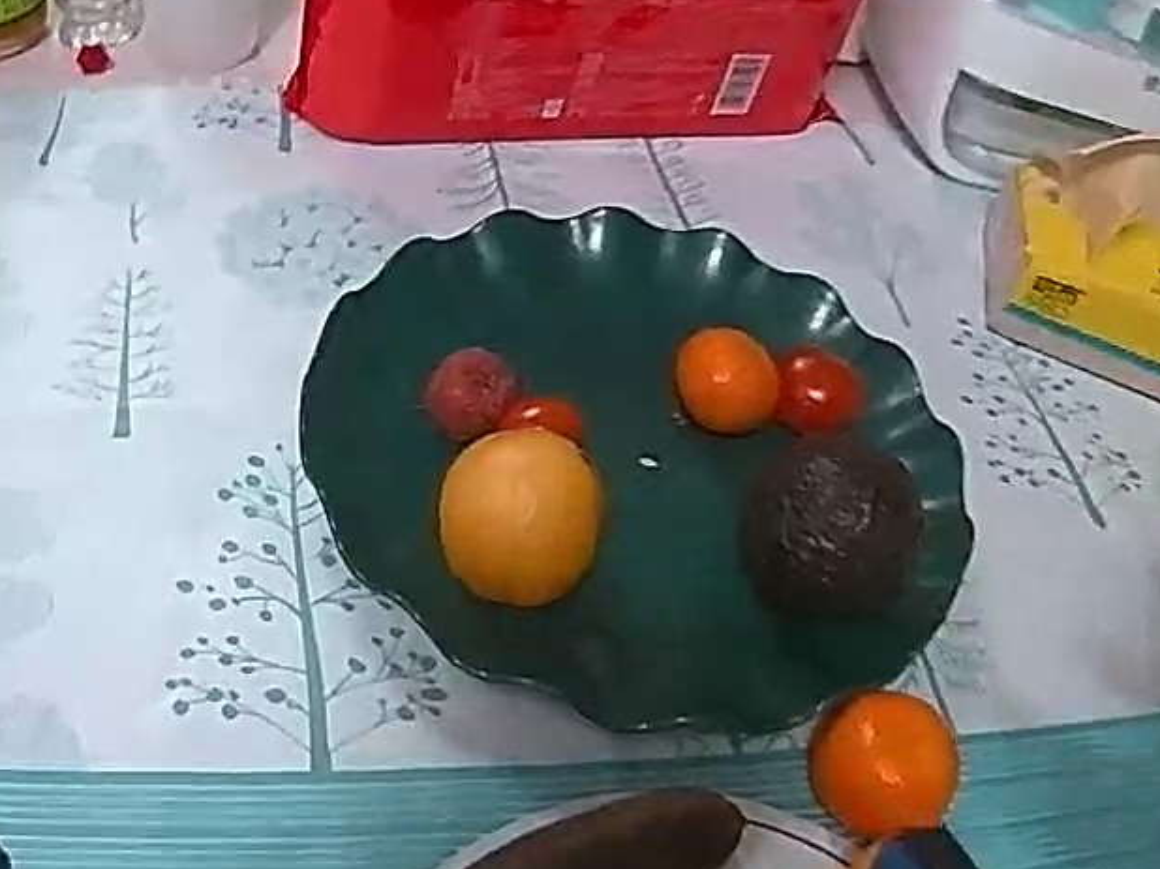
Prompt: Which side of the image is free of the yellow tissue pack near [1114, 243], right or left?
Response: Left.

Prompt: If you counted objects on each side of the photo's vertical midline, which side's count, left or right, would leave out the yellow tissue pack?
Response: Left.

